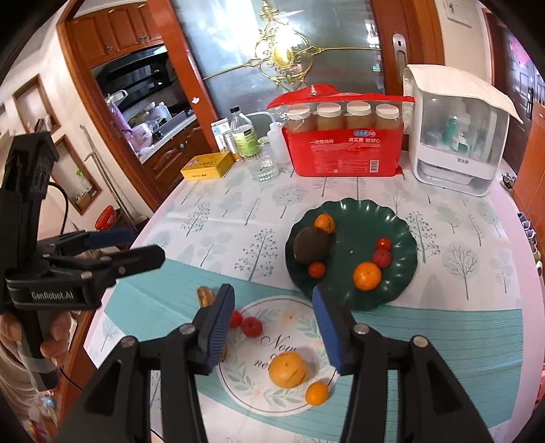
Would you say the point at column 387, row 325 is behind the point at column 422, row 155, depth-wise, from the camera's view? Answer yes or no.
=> no
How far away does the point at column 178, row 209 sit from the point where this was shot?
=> 24.1 inches
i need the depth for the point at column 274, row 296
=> 13.8 inches
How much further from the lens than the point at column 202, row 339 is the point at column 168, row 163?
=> 53.1 inches
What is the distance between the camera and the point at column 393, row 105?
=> 13.0 inches
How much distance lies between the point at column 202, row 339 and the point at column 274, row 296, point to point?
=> 11.1 inches
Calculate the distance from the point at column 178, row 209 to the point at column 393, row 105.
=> 26.0 inches
